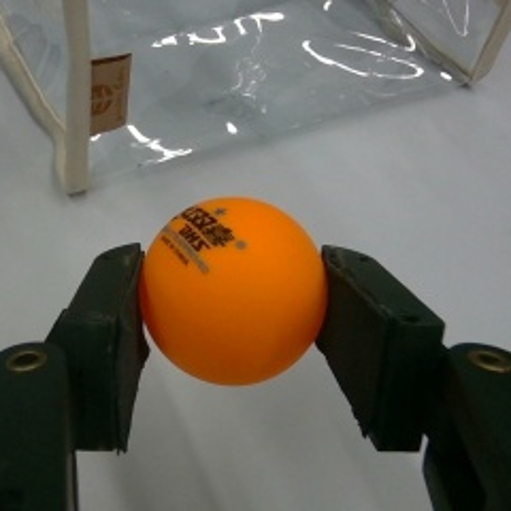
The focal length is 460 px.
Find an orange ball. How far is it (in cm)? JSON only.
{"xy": [233, 273], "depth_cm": 6.9}
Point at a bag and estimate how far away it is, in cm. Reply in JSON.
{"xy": [154, 79], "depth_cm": 25.1}
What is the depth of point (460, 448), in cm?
6.3
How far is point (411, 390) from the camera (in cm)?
6.9
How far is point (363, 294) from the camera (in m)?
0.074
